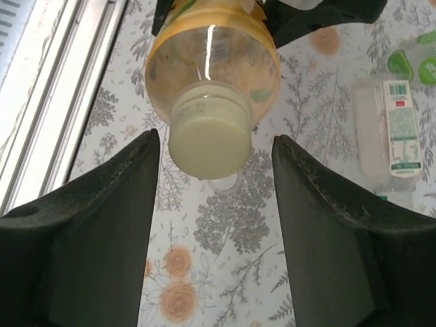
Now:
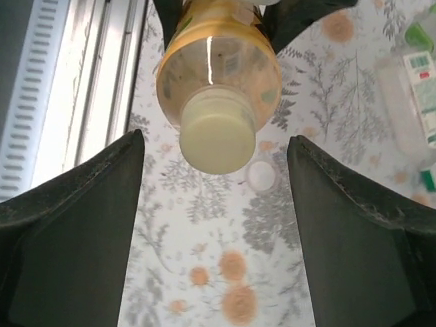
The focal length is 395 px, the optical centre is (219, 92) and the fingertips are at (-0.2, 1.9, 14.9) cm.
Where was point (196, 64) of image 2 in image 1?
[197, 53]
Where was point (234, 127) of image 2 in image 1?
[235, 135]
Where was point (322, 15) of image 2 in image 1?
[331, 24]
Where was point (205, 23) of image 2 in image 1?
[214, 9]
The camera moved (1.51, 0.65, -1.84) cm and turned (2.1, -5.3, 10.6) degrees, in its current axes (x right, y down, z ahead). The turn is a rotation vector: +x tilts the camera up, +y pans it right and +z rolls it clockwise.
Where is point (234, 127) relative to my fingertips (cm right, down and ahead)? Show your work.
Same point in image 1: (235, 135)
Lens distortion: small
Without the rotation = (235, 135) rotated by (-2.1, 5.3, -10.6) degrees = (281, 143)
Shift in x = 281 - 234 = 47 px
Pixels from centre = 281 - 219 = 62 px
Depth = (focal length · move right - pixels from centre · move ahead) / shift = (395 · 1.51 - 62 · (-1.84)) / 47 = (596.45 - (-114.08)) / 47 = 710.53 / 47 = 15.1 cm
Right of the camera = (x - centre x) · depth / focal length = (234 - 219) · 15.1 / 395 = 0.6 cm
Down from the camera = (y - centre y) · depth / focal length = (127 - 92) · 15.1 / 395 = 1.3 cm
From the fingertips = (right, down, depth) - fingertips = (0.6, 1.3, 15.1) - (-0.2, 1.9, 14.9) = (0.8, -0.6, 0.2) cm
Is that point where the fingertips would close? maybe
